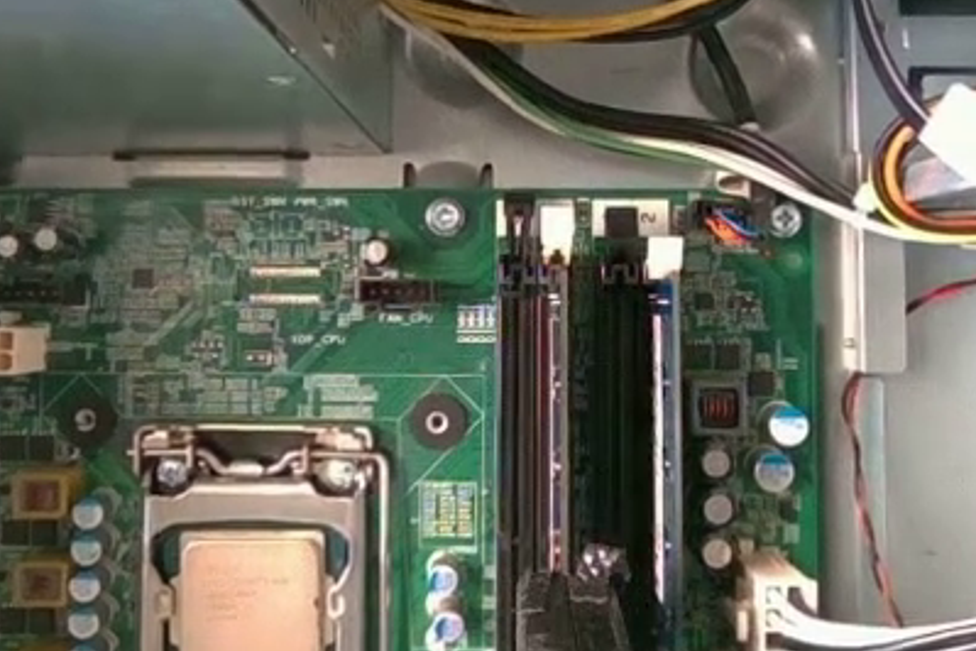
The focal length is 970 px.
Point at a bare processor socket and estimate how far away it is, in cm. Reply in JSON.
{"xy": [248, 593], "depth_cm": 19.8}
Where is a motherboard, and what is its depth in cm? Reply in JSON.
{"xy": [243, 365], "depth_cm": 20.6}
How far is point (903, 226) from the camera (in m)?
0.189
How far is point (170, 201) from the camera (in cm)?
20.9
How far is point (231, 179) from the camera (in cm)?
21.1
